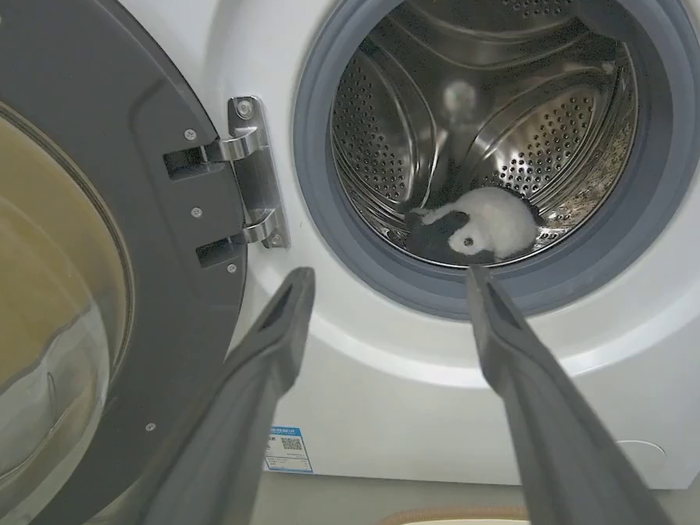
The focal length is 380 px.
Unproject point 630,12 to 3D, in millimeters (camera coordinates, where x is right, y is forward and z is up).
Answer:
(196, 238, 176)

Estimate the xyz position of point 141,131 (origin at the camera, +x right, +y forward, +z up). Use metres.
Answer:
(-0.139, 0.268, 0.087)

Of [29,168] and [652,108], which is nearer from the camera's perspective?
[29,168]

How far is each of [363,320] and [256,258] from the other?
5.21 inches

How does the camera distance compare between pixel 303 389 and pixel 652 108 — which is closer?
pixel 652 108

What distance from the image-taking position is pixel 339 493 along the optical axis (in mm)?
573

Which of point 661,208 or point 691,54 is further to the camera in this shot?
point 661,208

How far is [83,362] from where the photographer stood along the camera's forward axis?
8.96 inches

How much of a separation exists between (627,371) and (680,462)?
20.6cm

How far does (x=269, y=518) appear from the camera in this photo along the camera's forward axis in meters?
0.564

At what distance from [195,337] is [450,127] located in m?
0.529

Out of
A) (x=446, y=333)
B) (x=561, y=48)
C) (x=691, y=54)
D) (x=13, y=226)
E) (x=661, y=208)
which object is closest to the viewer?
(x=13, y=226)

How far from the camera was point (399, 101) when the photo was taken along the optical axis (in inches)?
25.43

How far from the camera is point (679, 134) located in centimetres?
26.9

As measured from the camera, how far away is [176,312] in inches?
12.82

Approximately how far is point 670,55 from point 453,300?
275 millimetres

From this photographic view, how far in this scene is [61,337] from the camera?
21.4 cm

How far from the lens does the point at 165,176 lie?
28.7 cm

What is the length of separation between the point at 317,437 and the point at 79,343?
0.373 metres

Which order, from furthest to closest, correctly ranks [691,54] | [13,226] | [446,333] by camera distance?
[446,333], [691,54], [13,226]

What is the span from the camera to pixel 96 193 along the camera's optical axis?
10.53 inches

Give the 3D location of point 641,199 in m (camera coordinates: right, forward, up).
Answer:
(0.262, 0.314, 0.057)

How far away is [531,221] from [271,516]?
1.926 feet
